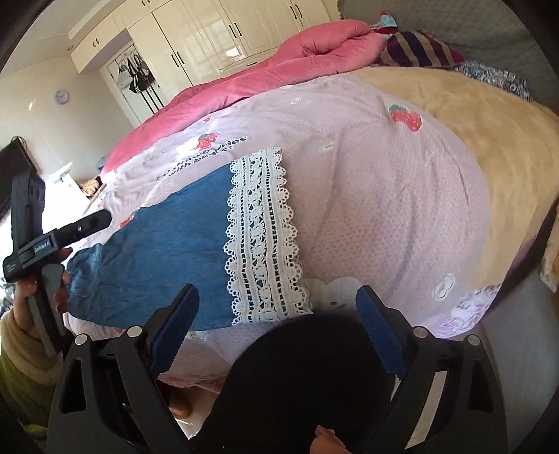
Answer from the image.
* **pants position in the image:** (168, 251)
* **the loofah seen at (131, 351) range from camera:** not in the image
